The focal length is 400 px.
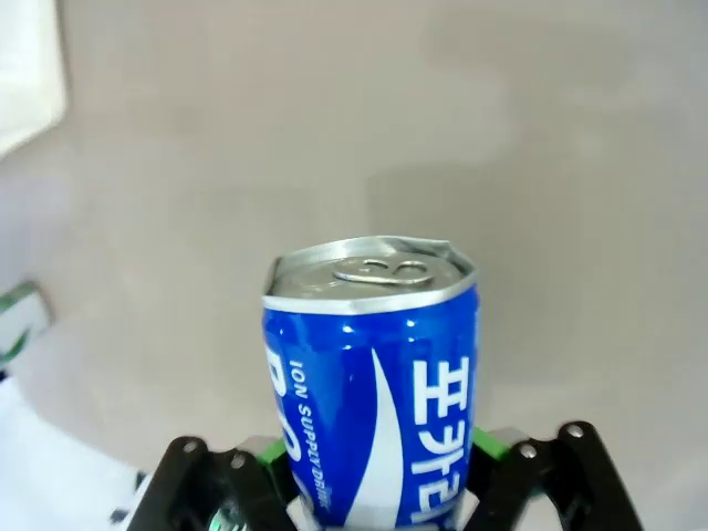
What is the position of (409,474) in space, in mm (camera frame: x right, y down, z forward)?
(14, 47, 86)

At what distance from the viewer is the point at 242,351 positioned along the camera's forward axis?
0.753 feet

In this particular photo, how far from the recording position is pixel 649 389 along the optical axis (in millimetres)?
164

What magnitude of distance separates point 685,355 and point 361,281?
0.607 ft

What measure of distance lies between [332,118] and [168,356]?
199 millimetres

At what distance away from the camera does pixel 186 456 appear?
9.8 centimetres

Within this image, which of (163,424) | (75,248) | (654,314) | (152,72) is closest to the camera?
(654,314)

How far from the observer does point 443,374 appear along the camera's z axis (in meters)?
0.082

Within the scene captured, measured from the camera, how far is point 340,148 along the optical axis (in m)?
0.161

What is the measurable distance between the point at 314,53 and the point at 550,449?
0.542 ft

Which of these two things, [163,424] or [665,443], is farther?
[163,424]

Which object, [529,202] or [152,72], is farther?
[152,72]

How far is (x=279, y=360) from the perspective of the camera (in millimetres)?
89

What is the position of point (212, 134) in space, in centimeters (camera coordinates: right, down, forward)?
(-6.5, -6.6, 17.5)

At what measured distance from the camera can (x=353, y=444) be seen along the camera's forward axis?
0.277 feet

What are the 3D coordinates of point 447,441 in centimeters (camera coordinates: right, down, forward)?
(2.3, 4.0, 8.7)

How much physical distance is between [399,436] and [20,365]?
0.562 m

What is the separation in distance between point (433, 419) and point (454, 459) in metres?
0.016

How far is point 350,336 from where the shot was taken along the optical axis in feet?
0.258

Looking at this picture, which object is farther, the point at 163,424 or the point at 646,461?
the point at 163,424

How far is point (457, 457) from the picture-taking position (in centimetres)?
9.0

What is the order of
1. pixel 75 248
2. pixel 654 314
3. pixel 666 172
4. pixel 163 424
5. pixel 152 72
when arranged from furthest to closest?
pixel 163 424 > pixel 75 248 > pixel 152 72 > pixel 654 314 > pixel 666 172
